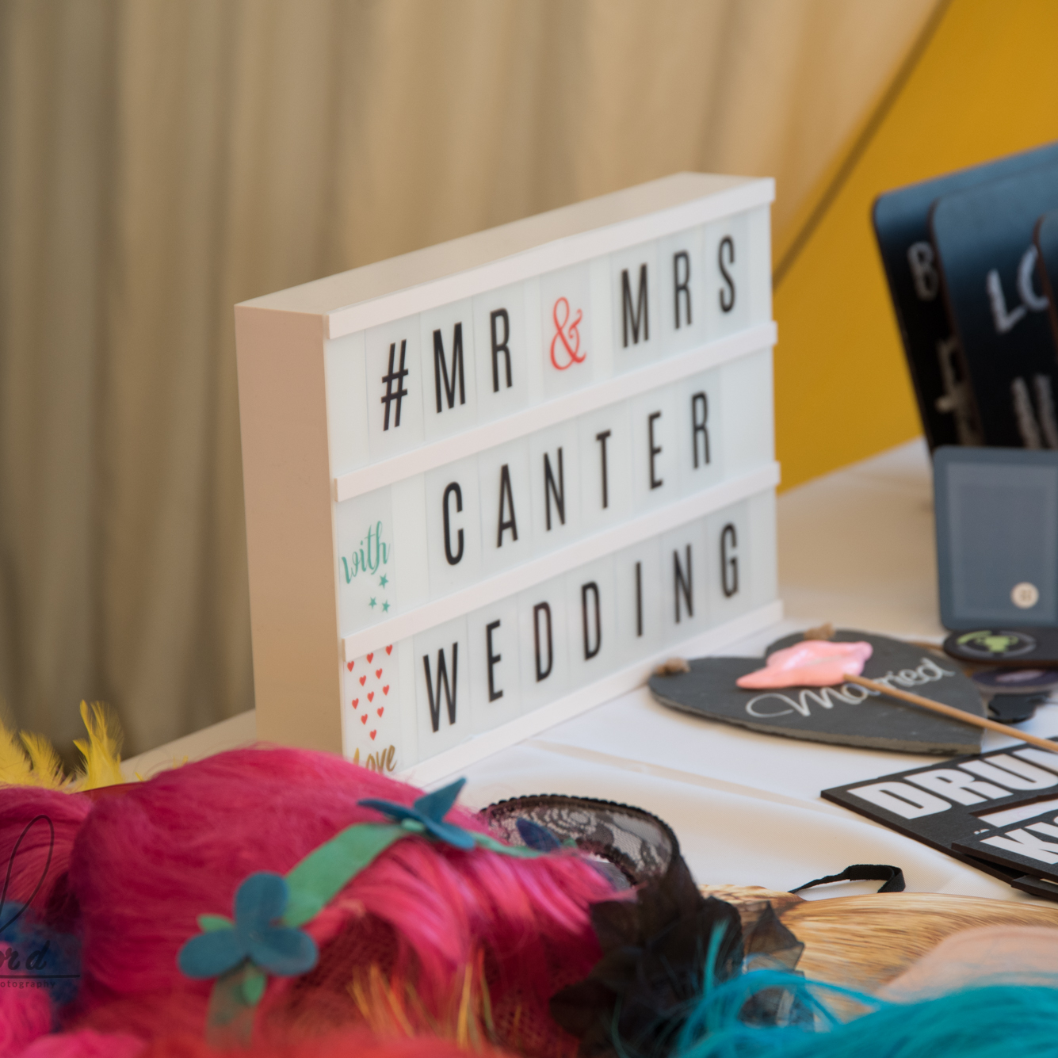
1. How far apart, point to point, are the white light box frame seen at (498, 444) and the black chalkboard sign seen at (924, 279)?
around 0.42 m
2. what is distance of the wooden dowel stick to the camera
around 1.13 m
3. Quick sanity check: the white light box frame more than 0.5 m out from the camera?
yes
